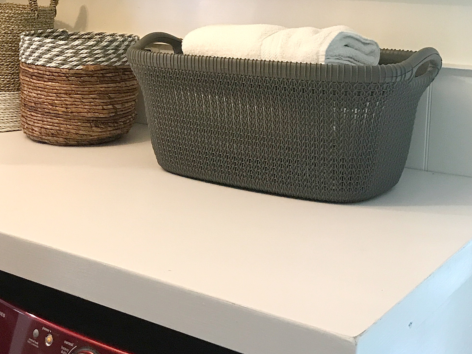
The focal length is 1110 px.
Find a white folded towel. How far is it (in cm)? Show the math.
Pixel: (283, 44)
Edge pixels: (183, 38), (379, 48)
Span in the image = sqrt((379 - 183)^2 + (48 - 38)^2) = 196 px
Actual span: about 35.9 cm
Distance = focal length * actual span / span in the image = 1110 * 35.9 / 196 = 203.3 cm
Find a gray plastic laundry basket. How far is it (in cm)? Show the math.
Pixel: (283, 121)
Edge pixels: (145, 109), (410, 129)
Span in the image = sqrt((410 - 145)^2 + (129 - 109)^2) = 266 px
Actual span: about 48.0 cm
Distance = focal length * actual span / span in the image = 1110 * 48.0 / 266 = 200.3 cm
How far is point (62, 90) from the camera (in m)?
2.367
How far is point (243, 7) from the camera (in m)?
2.457
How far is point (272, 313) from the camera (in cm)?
158.2
